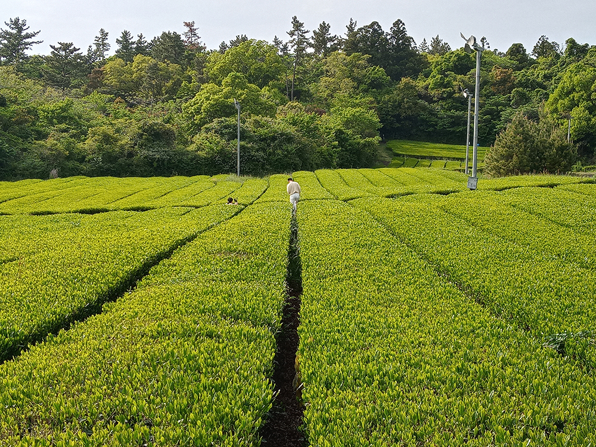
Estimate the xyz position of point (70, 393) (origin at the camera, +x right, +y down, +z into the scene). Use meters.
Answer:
(-2.29, 1.71, 4.01)

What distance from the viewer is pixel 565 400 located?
3.78m

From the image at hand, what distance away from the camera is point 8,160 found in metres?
35.8

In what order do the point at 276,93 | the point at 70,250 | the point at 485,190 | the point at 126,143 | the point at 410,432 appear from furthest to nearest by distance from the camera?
the point at 276,93 > the point at 126,143 > the point at 485,190 > the point at 70,250 > the point at 410,432

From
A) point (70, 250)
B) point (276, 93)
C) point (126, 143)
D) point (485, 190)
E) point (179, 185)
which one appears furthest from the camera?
point (276, 93)

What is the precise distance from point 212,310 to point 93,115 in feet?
172

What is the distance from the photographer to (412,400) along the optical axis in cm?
386

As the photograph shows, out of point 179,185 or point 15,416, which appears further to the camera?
point 179,185

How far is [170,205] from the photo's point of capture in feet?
69.2

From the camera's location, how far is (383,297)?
6.56m

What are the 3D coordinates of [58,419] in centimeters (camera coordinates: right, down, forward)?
(-220, 180, 365)

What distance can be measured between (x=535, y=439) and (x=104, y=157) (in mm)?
43448

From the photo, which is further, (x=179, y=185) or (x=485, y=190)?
(x=179, y=185)

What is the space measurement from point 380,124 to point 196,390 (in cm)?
6307

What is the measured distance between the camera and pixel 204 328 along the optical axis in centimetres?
536

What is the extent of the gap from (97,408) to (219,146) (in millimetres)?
41421

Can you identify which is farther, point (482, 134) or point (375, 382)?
point (482, 134)

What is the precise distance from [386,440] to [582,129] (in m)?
60.9

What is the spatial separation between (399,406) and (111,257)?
739cm

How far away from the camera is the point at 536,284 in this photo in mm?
6895

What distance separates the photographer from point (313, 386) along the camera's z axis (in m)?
4.12

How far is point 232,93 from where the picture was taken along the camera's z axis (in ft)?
180

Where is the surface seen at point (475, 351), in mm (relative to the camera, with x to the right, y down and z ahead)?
(2115, 1532, 4742)
